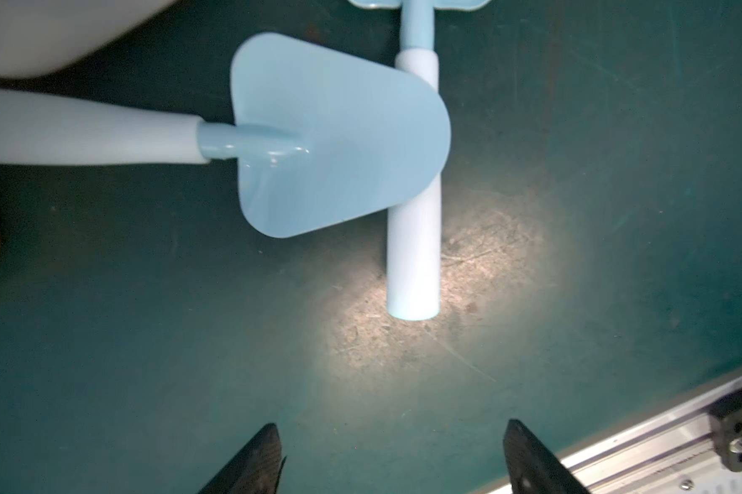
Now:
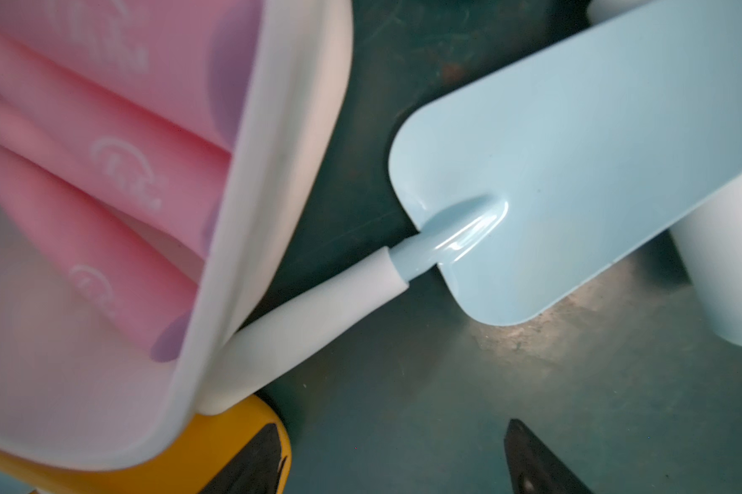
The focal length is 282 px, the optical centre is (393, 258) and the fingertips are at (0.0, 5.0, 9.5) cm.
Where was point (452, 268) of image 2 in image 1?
[248, 170]
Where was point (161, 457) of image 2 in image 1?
out of view
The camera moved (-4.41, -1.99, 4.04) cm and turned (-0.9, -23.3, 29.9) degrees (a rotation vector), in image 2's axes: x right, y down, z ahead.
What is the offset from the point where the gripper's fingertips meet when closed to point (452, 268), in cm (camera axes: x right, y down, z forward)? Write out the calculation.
Match in image 1: (248, 170)
Lens distortion: small
Without the rotation = (248, 170) rotated by (0.9, 23.3, -29.9) degrees = (348, 223)
Shift in x = 348 − 452 = -104 px
Pixels from centre = 348 − 393 = -45 px
Depth = (focal length × move right − pixels from centre × move ahead) / shift = (282 × (-4.41) − (-45) × 4.04) / (-104) = (-1243.62 − (-181.8)) / (-104) = -1061.82 / (-104) = 10.2 cm
Right of the camera = (x − centre x) × depth / focal length = (452 − 393) × 10.2 / 282 = 2.1 cm
Down from the camera = (y − centre y) × depth / focal length = (268 − 258) × 10.2 / 282 = 0.4 cm
From the fingertips = (right, down, depth) − fingertips = (2.1, 0.4, 10.2) − (0.0, 5.0, 9.5) = (2.1, -4.6, 0.7) cm
If I closed now, would that point be between the fingertips? no
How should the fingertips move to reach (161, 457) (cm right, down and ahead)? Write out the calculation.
Match in image 1: out of view, so can't triangulate
Depth by eye ≈ 10.1 cm
Right of the camera ≈ -8.3 cm
Down from the camera ≈ 6.7 cm
From the fingertips = (right, down, depth) − fingertips = (-8.3, 6.7, 10.1) − (0.0, 5.0, 9.5) = (-8.3, 1.7, 0.6) cm
If I closed now, would that point be between the fingertips? no
